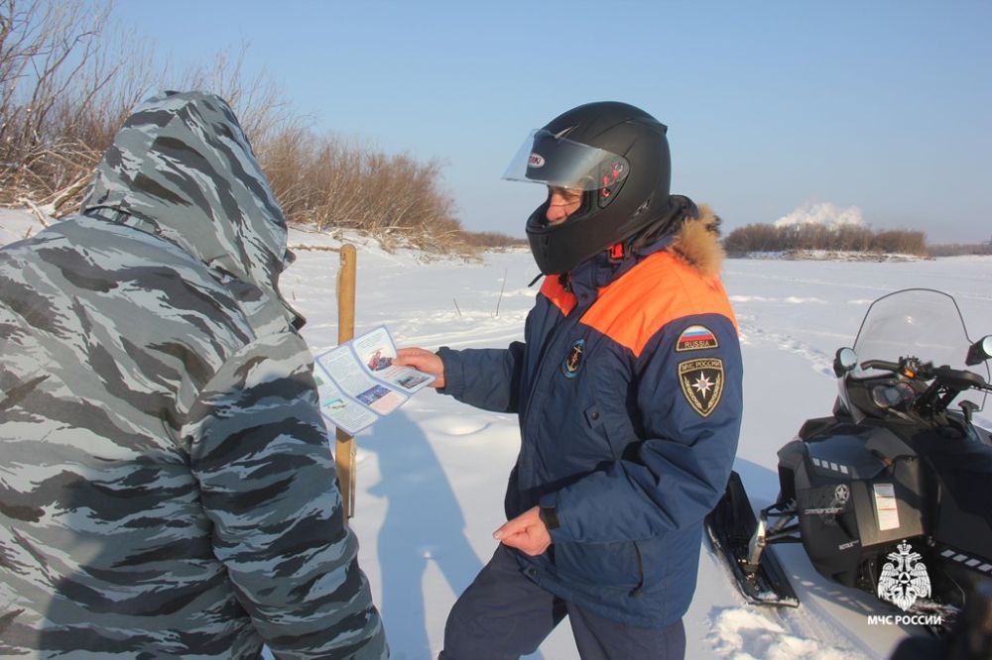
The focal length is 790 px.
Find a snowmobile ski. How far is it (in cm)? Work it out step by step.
Position in the image: (743, 551)
Opposite edges: (730, 473), (776, 605)
Apparent size = √((776 − 730)² + (605 − 473)²) = 140 px
Real size ≈ 44.3 cm
Depth = focal length × real size ÷ apparent size = 790 × 44.3 ÷ 140 = 250.0 cm
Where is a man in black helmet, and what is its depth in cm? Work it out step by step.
Position in the image: (603, 403)
Opposite edges: (583, 657), (631, 106)
Apparent size = √((631 − 583)² + (657 − 106)²) = 553 px
Real size ≈ 101.8 cm
Depth = focal length × real size ÷ apparent size = 790 × 101.8 ÷ 553 = 145.4 cm
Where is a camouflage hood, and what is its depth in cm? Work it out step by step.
Position in the image: (194, 189)
Opposite edges: (125, 122), (302, 318)
Apparent size = √((302 − 125)² + (318 − 122)²) = 264 px
Real size ≈ 33.7 cm
Depth = focal length × real size ÷ apparent size = 790 × 33.7 ÷ 264 = 100.8 cm
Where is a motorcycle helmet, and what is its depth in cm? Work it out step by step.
Position in the image: (602, 178)
Opposite edges: (539, 266), (640, 109)
Apparent size = √((640 − 539)² + (266 − 109)²) = 187 px
Real size ≈ 36.8 cm
Depth = focal length × real size ÷ apparent size = 790 × 36.8 ÷ 187 = 155.5 cm
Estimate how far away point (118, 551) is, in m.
0.991
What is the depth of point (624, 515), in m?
1.334
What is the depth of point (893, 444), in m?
2.181
